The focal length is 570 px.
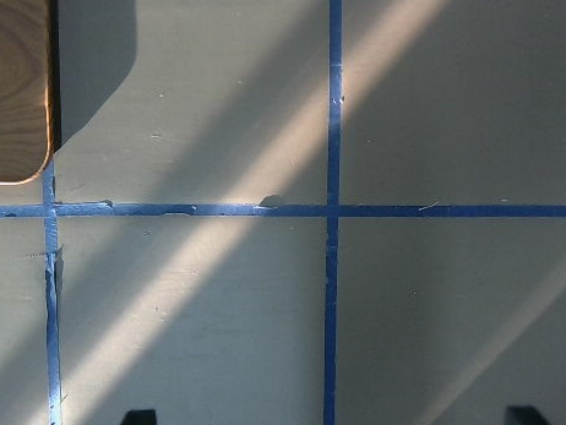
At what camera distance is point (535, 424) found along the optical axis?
0.435 ft

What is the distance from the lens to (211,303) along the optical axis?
489mm

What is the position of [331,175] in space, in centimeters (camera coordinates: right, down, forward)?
(4.1, -3.1, 47.9)

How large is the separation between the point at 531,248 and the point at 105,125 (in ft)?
1.231

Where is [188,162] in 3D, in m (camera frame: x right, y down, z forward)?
(-0.080, -0.042, 0.478)

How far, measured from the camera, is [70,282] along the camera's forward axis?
1.602ft

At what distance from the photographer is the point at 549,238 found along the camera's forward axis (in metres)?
0.483

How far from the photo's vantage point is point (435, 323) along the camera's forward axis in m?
0.490

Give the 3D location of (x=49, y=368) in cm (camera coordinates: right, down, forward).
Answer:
(-20.4, 13.6, 49.5)

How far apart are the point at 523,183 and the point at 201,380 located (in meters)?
0.325

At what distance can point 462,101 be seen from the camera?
473 mm

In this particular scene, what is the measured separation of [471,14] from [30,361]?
47.8cm

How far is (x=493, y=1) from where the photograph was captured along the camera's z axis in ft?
1.528

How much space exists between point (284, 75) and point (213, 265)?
0.562 feet

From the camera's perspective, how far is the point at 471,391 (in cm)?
49.6

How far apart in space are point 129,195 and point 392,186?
8.79 inches

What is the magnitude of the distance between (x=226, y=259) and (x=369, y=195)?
134mm

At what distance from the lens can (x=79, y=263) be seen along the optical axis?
48.7 cm
